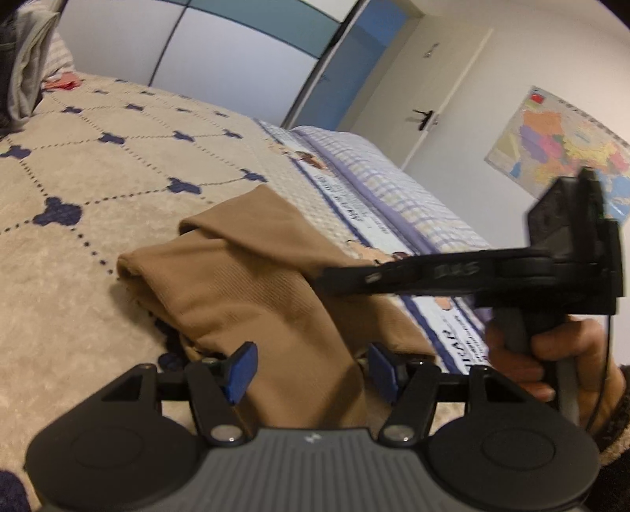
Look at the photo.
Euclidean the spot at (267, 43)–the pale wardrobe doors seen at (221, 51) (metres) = 0.3
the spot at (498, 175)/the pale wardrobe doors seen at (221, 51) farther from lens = spot at (498, 175)
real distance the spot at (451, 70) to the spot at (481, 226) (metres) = 1.2
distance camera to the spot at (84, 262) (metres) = 0.2
